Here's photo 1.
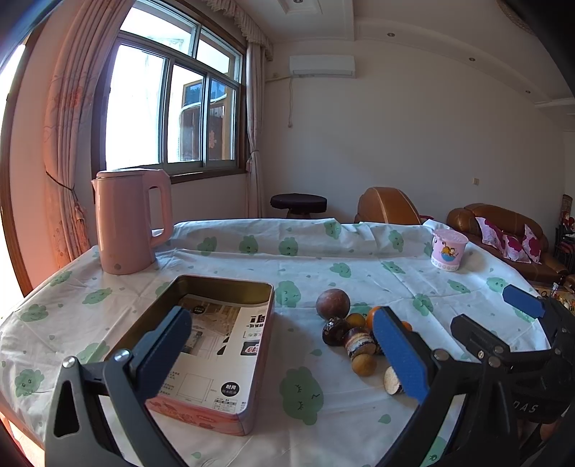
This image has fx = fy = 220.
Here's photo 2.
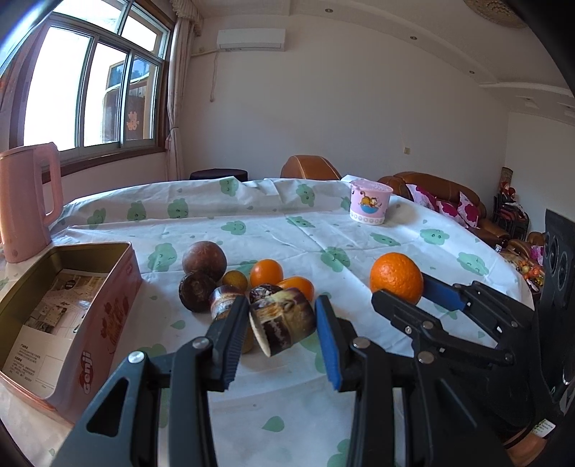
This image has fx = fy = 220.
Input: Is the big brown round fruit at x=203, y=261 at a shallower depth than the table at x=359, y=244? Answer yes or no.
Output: Yes
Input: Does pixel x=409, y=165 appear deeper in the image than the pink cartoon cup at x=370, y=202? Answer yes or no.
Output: Yes
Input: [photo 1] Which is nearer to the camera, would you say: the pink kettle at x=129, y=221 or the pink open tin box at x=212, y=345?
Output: The pink open tin box
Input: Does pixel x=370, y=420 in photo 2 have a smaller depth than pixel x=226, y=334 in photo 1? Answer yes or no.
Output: Yes
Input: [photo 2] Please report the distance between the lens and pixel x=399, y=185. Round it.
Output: Approximately 86 in
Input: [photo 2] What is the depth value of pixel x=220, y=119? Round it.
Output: Approximately 85 in
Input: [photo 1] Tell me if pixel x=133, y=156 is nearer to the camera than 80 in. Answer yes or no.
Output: Yes
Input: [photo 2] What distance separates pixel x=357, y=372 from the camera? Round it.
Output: Approximately 3 in
